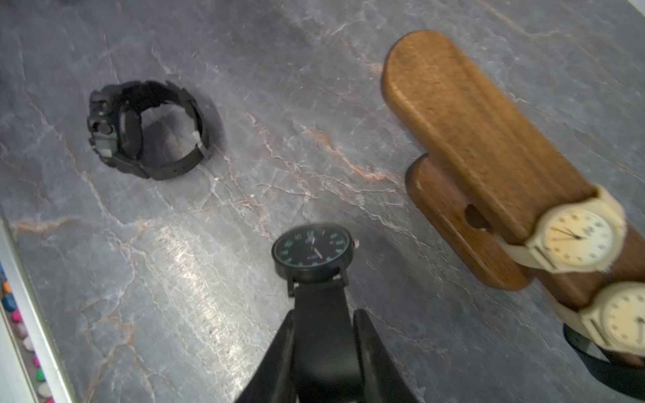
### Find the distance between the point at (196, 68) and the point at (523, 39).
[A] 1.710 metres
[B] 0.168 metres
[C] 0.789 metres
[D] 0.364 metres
D

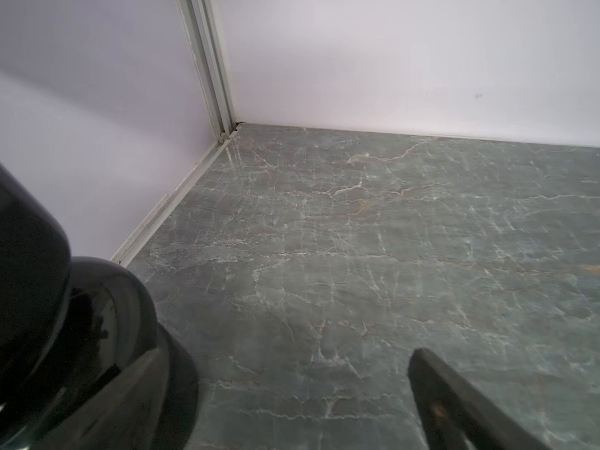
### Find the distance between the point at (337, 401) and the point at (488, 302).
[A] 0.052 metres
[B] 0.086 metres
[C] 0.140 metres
C

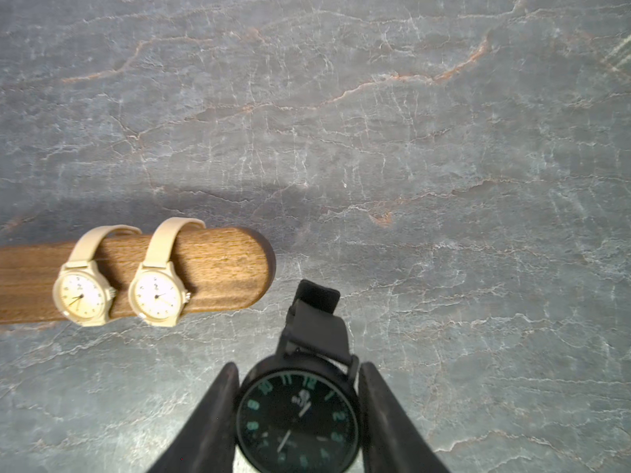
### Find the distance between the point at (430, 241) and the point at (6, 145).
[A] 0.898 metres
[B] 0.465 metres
B

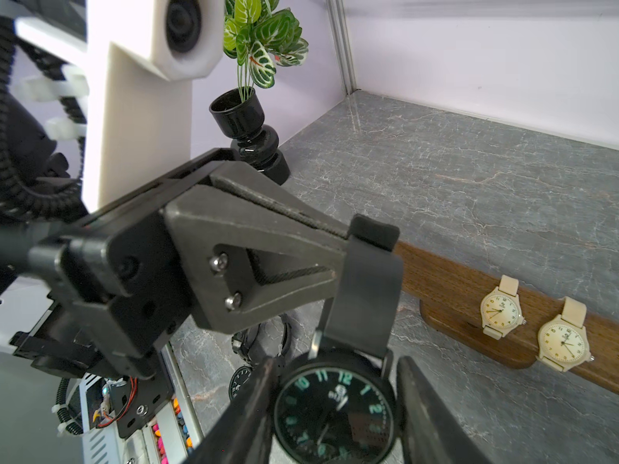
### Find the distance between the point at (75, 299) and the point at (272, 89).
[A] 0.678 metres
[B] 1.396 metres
A

